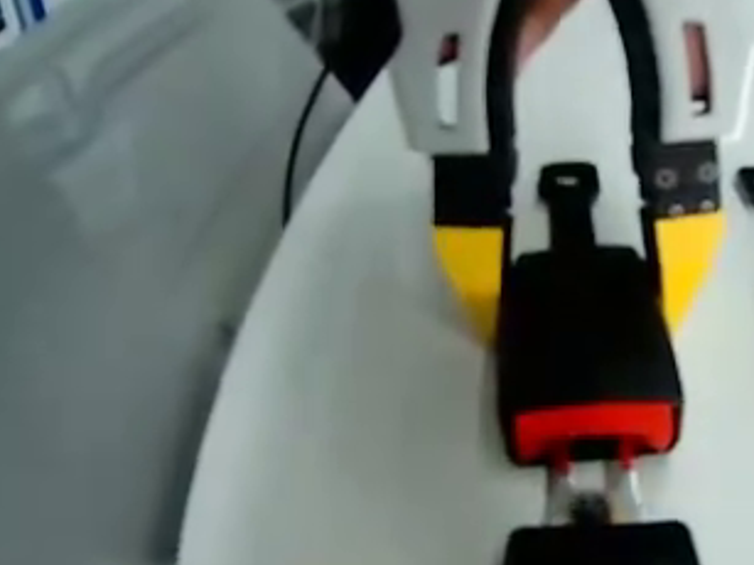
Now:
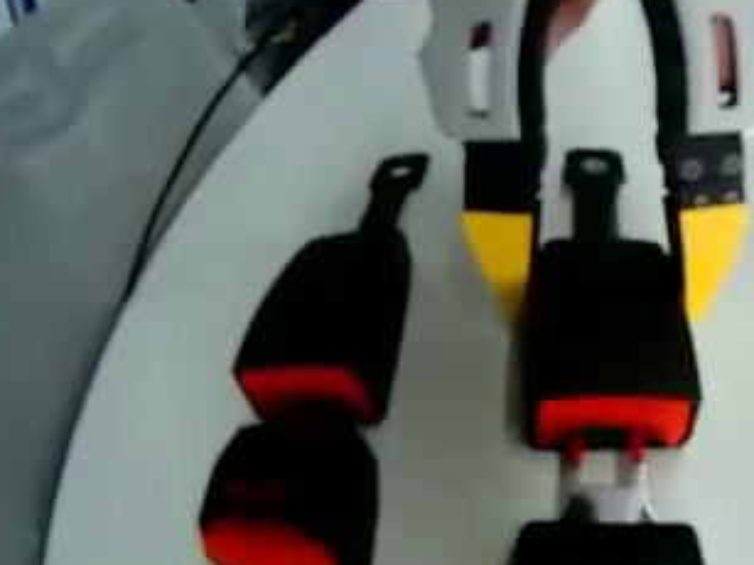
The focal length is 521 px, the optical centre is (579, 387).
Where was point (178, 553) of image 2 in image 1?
out of view
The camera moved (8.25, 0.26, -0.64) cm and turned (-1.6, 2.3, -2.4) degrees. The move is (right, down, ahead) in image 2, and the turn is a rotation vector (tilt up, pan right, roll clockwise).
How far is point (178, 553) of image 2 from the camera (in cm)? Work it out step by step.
Match in image 1: out of view, so can't triangulate
Depth by eye ~ 13.5 cm
